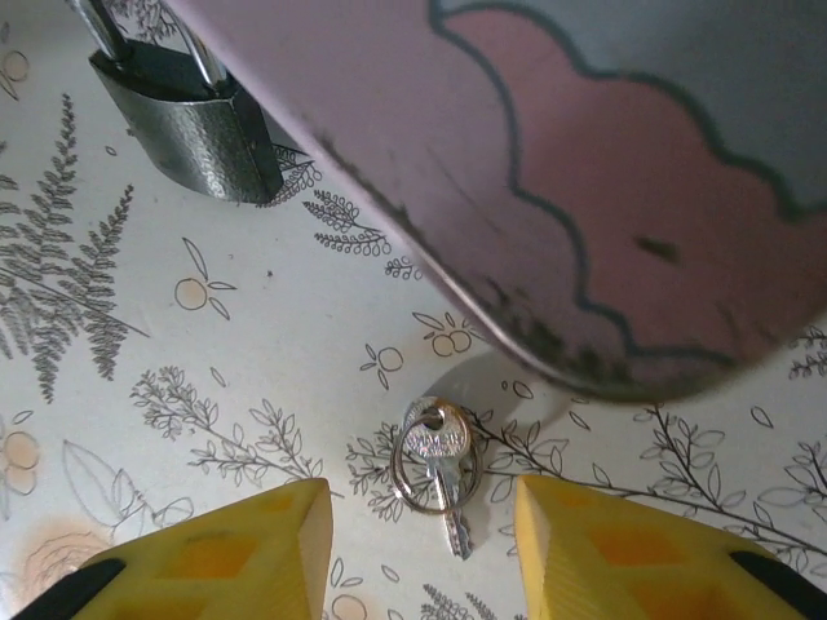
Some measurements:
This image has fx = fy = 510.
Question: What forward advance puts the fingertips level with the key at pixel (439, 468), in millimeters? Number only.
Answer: 20

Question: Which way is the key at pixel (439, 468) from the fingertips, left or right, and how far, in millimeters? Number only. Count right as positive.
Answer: 4

